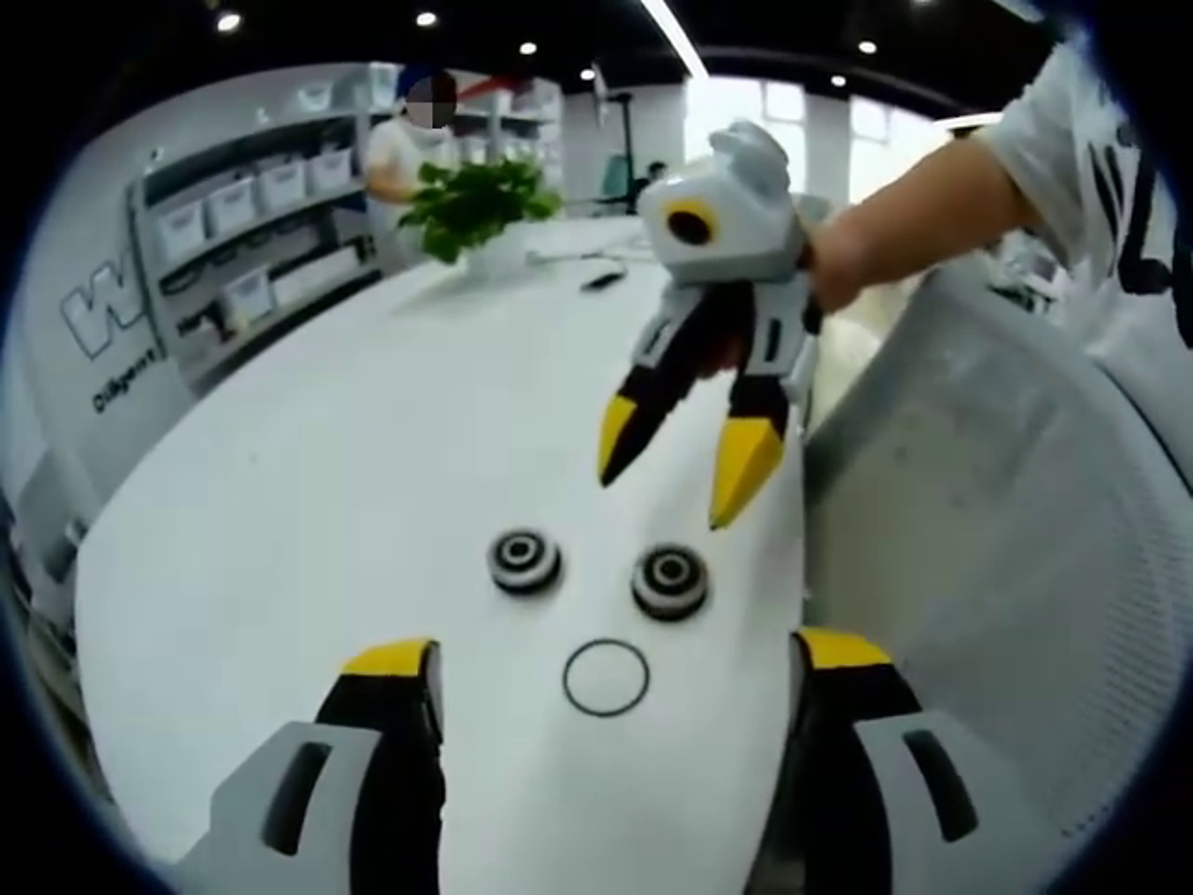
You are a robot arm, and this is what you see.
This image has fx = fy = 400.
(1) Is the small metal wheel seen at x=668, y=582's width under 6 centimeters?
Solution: Yes
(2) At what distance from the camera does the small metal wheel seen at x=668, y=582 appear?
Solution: 20 centimeters
